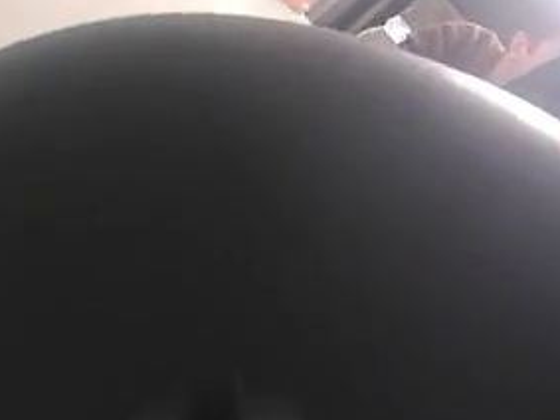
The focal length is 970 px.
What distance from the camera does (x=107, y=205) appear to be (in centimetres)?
15.1

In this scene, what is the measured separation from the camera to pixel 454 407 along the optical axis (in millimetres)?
142

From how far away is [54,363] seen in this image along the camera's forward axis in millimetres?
139

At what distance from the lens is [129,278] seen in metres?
0.145

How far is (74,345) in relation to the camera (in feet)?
0.460
